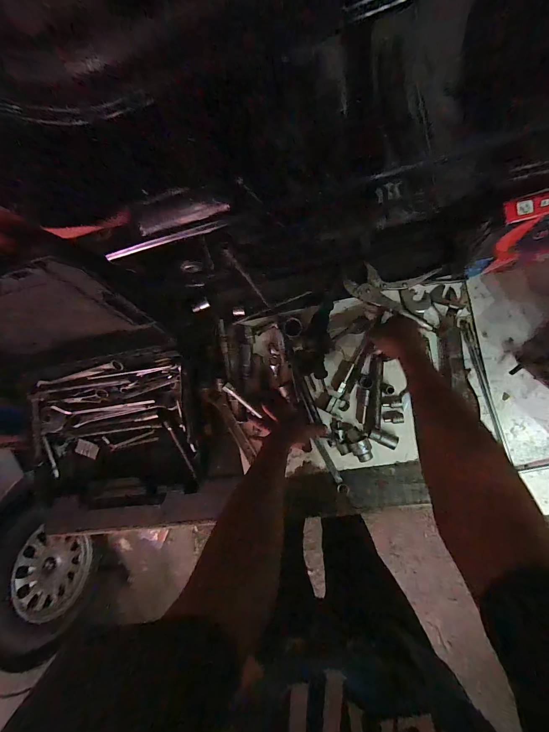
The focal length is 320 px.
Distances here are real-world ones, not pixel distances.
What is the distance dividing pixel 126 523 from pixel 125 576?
1.18 m

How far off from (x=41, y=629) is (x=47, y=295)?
4.852 ft

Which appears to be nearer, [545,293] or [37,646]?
[545,293]

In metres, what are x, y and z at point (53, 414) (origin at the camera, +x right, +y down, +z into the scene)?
(-0.519, 0.114, 0.739)

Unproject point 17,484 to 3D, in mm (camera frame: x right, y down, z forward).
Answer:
(-1006, 462, 1234)

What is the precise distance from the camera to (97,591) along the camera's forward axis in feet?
5.13

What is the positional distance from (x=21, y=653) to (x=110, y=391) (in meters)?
1.26

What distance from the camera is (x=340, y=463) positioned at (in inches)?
26.39

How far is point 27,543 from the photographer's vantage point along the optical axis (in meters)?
1.23

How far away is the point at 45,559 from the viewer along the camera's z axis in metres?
1.30

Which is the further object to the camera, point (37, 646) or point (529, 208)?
point (37, 646)

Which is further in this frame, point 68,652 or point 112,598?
point 112,598

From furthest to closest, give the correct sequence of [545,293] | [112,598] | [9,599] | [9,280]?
[112,598]
[9,599]
[545,293]
[9,280]

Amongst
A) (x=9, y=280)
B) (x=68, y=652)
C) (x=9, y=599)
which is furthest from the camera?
(x=68, y=652)

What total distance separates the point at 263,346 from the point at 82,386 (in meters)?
0.43

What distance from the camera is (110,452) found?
74.4cm

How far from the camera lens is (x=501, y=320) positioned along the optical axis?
0.61 meters

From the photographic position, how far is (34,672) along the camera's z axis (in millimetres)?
1224

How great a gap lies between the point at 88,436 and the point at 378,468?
66.4 centimetres

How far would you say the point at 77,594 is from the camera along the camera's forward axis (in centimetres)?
143.7

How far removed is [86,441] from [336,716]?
71.2 centimetres

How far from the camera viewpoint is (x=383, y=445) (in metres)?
0.65

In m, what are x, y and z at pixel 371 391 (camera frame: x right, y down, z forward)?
(0.201, 0.052, 0.652)
